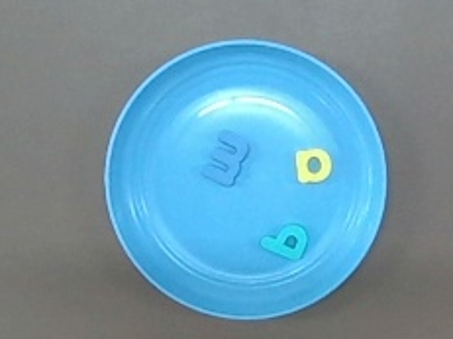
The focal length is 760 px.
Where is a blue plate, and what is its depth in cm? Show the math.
Location: (246, 169)
Opposite edges: (106, 179), (385, 179)
Span in the image = 385 - 106 = 279 px
Physical span ~ 19.6 cm
Distance from the camera = focal length * physical span / span in the image = 760 * 19.6 / 279 = 53.4 cm
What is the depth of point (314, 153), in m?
0.546
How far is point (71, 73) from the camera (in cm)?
54.6
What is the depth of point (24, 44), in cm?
54.2
